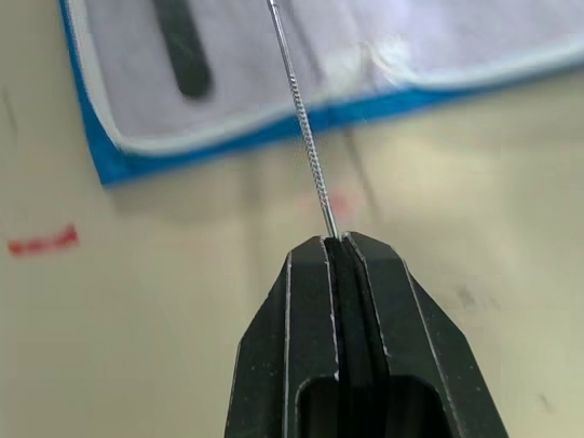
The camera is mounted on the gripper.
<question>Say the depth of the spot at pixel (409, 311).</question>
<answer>65 millimetres</answer>
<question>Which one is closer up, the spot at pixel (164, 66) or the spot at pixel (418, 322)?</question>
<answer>the spot at pixel (418, 322)</answer>
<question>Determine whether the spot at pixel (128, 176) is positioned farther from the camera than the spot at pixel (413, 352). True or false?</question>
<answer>true</answer>
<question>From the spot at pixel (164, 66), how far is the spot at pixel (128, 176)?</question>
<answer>38 millimetres</answer>
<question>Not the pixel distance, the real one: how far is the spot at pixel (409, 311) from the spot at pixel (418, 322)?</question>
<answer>2 millimetres</answer>
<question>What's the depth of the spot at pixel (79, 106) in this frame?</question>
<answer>141 millimetres</answer>
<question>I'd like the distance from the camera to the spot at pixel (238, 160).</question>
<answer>140 millimetres</answer>
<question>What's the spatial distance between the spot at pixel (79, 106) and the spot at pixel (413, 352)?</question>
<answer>134 millimetres</answer>
